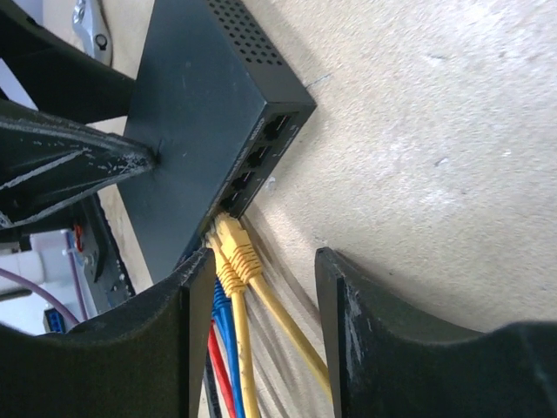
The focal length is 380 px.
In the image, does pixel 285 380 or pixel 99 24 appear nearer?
pixel 285 380

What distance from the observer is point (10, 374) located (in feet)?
0.111

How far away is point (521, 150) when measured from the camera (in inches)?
3.75

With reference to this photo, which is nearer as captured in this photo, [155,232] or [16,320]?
[155,232]

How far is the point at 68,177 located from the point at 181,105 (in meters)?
0.073

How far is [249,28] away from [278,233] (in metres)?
0.088

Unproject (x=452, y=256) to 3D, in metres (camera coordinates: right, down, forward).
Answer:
(0.052, 0.014, 0.113)

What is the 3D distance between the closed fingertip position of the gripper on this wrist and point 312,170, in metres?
0.048

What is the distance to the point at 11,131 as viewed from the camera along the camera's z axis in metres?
0.168

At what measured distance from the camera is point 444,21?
0.105 meters

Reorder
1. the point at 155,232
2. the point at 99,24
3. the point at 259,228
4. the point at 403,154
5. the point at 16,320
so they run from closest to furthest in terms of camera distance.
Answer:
the point at 403,154, the point at 259,228, the point at 155,232, the point at 99,24, the point at 16,320

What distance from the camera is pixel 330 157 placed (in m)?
0.144

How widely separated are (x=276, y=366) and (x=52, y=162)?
15.2 centimetres

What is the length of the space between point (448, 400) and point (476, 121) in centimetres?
8.0

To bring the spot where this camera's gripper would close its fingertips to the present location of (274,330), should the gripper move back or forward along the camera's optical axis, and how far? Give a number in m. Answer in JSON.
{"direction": "forward", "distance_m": 0.040}

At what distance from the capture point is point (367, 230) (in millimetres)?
136

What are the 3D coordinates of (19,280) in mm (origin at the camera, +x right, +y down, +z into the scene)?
(-265, 73, 376)

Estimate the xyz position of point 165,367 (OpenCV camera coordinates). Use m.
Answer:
(-0.022, 0.031, 0.072)

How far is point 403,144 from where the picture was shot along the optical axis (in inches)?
4.73

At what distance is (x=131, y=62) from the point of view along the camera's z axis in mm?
281

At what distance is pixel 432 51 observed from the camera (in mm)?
109

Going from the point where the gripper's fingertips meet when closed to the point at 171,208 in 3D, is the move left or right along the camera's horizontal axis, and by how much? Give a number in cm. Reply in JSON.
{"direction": "left", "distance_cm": 5.2}

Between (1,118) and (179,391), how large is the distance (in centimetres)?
14.6

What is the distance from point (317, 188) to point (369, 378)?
9.1cm

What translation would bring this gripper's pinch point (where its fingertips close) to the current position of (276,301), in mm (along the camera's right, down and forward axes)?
(4, 12, 17)

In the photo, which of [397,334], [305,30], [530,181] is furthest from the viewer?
[305,30]

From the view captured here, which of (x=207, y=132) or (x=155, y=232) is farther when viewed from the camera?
(x=155, y=232)
